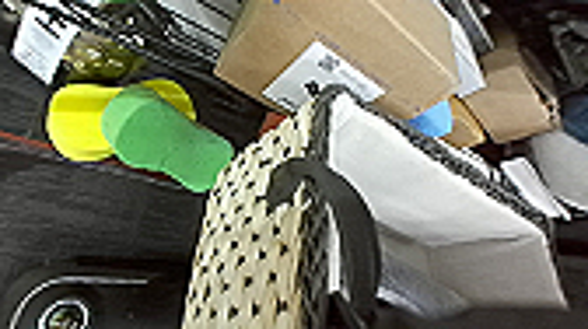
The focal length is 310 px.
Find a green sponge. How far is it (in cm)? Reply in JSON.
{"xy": [159, 141], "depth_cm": 48.9}
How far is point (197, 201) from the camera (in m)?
0.84
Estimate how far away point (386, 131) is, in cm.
27.4
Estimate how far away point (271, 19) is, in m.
0.23
